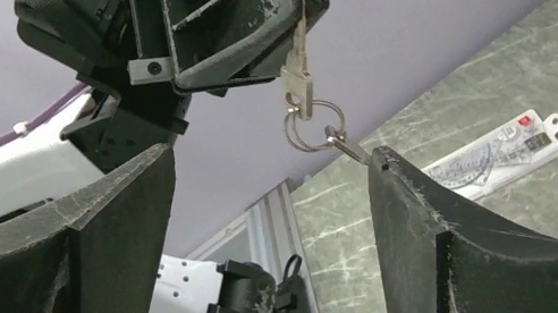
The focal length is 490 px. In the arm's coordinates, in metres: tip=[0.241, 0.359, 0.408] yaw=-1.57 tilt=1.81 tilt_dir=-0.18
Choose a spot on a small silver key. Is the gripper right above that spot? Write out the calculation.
Small silver key: at (296, 65)
Going straight down, the gripper lands: below the image
Error right in the image ≈ 0.015 m
Error up in the image ≈ 0.027 m
Image right, in the arm's axes = (cos(yaw), sin(yaw)) = (cos(-1.57), sin(-1.57)) = (0.001, -1.000)
Image up, in the arm's axes = (-sin(yaw), cos(yaw)) = (1.000, 0.001)
Move = error right × image right + error up × image up = 0.015 × (0.001, -1.000) + 0.027 × (1.000, 0.001) = (0.027, -0.015) m
Goal = tip + move = (0.241, 0.359) + (0.027, -0.015) = (0.268, 0.344) m
Length of the move = √(0.027² + (-0.015)²) = 0.031 m
Lined up (within 0.02 m)? 0.031 ≥ 0.02, so no
